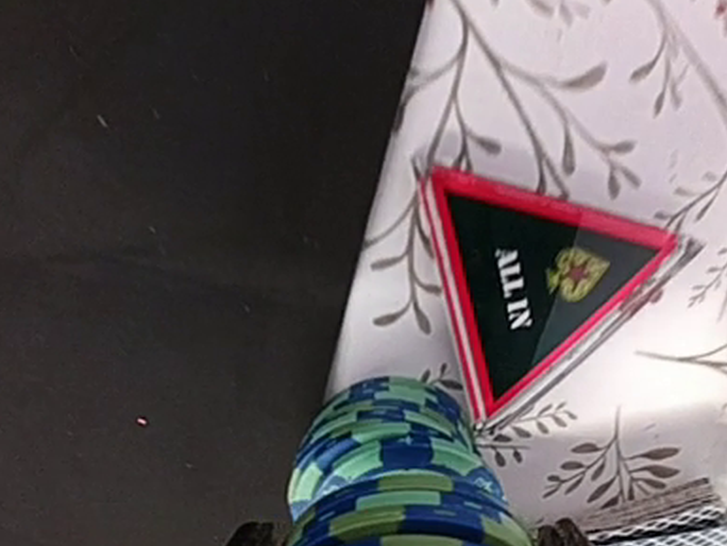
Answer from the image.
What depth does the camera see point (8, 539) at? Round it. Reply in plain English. It's roughly 17 centimetres from the lens.
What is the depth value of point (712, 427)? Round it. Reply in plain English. I'd estimate 16 centimetres.
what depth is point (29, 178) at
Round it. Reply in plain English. The camera is 13 centimetres from point (29, 178).
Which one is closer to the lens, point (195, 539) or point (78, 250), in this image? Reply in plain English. Point (78, 250).
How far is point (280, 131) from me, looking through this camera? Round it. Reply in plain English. 13 centimetres or so.
